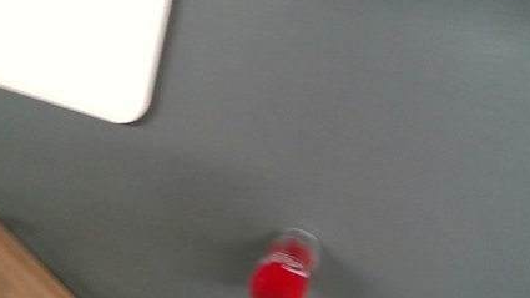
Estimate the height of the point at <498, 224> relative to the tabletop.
Its height is 0.0 cm.
